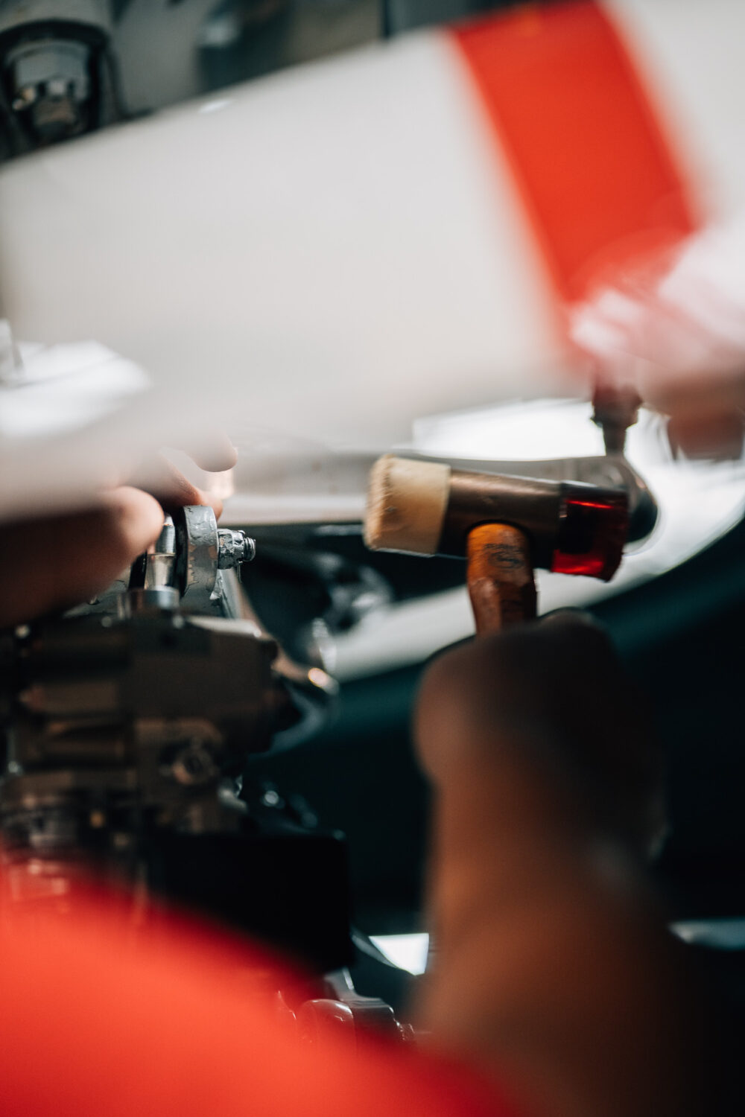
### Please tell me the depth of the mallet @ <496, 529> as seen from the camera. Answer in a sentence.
By my estimate, the mallet @ <496, 529> is 47.9 cm from the camera.

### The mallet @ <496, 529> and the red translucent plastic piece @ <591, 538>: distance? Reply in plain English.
Straight-line distance, the mallet @ <496, 529> to the red translucent plastic piece @ <591, 538>: 3.8 cm.

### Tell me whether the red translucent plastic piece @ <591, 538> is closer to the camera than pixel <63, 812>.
No.

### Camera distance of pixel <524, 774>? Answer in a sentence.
Seen from the camera, pixel <524, 774> lies at a depth of 37.1 cm.

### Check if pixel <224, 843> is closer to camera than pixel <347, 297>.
Yes.

